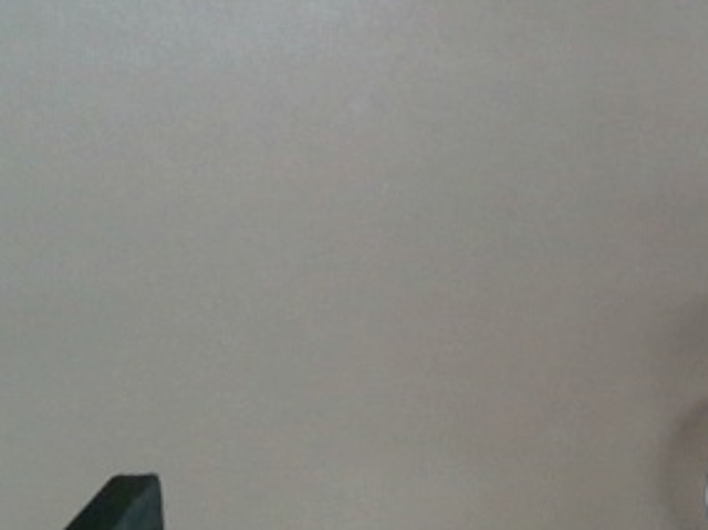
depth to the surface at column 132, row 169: 646 millimetres
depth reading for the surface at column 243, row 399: 661 millimetres
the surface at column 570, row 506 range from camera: 629 millimetres
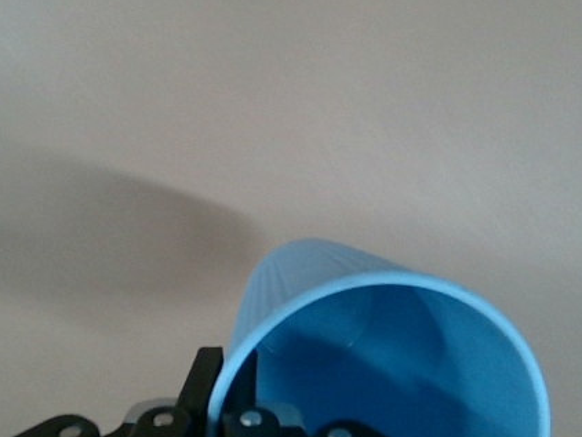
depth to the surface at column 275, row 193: 288 millimetres
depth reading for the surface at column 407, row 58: 291 millimetres
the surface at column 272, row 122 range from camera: 281 millimetres
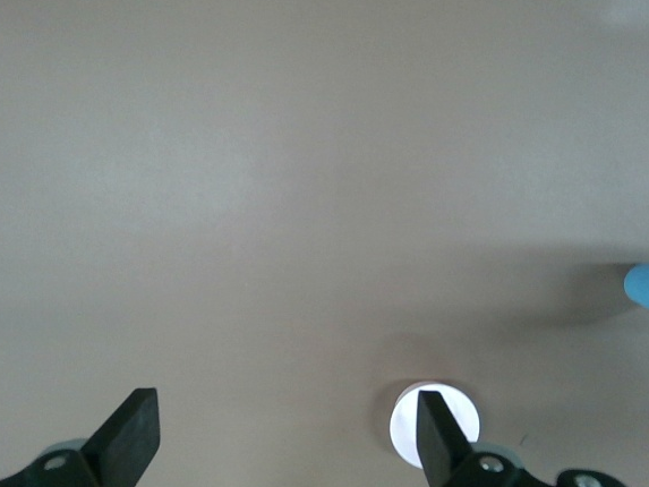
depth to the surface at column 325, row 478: 631 millimetres
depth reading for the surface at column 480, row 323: 611 millimetres
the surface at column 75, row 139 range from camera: 610 millimetres
